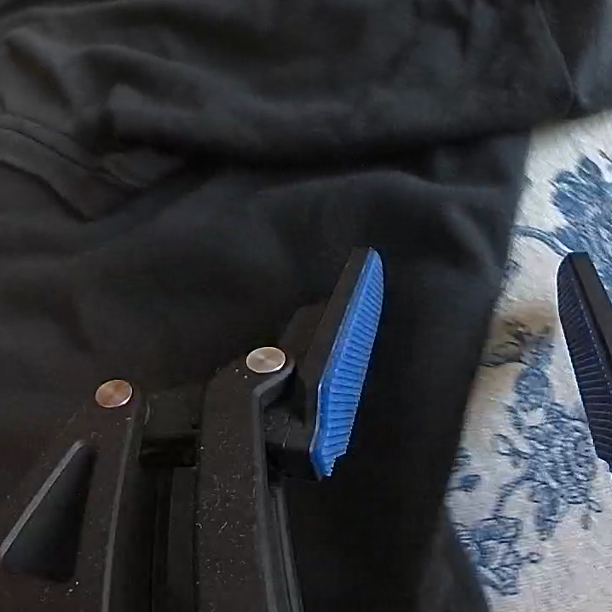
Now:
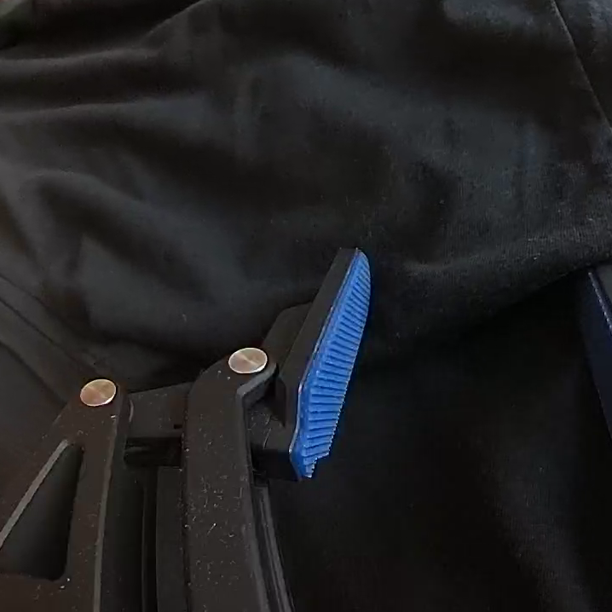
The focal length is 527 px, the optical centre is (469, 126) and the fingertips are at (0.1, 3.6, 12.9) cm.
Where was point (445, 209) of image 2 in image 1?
[405, 57]
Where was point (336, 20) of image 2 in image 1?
out of view
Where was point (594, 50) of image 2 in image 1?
out of view
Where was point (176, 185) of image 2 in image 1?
[200, 48]
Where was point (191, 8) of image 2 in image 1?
out of view
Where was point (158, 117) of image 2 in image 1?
[194, 3]
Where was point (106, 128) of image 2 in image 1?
[147, 13]
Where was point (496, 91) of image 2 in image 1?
out of view
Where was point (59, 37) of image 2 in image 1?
out of view
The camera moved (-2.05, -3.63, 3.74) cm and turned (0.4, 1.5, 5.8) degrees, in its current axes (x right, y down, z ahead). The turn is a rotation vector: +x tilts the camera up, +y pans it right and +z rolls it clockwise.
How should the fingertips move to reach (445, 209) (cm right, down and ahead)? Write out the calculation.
In image 1: (405, 57)
Lens distortion: small
With the camera's turn undone = (405, 57) rotated by (-0.4, -1.5, -5.8) degrees = (385, 68)
Shift in y = 68 - 209 = -141 px
Pixels from centre = 68 - 126 = -58 px
Depth = (focal length × move down - pixels from centre × move ahead) / shift = (527 × (-3.63) - (-58) × 3.74) / (-141) = (-1913.01 - (-216.92)) / (-141) = -1696.09 / (-141) = 12.0 cm
Right of the camera = (x - centre x) × depth / focal length = (445 - 469) × 12.0 / 527 = -0.5 cm
Down from the camera = (y - centre y) × depth / focal length = (209 - 126) × 12.0 / 527 = 1.9 cm
From the fingertips = (right, down, depth) - fingertips = (-0.5, 1.9, 12.0) - (0.1, 3.6, 12.9) = (-0.6, -1.7, -0.9) cm
Would closing now pinch that exact spot? no
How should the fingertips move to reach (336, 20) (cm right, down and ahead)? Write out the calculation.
In image 1: out of view, so can't triangulate
Estimated depth ≈ 16.3 cm
Right of the camera ≈ -4.3 cm
Down from the camera ≈ -3.4 cm
From the fingertips = (right, down, depth) - fingertips = (-4.3, -3.4, 16.3) - (0.1, 3.6, 12.9) = (-4.4, -7.0, 3.4) cm
Would closing now pinch that exact spot? no
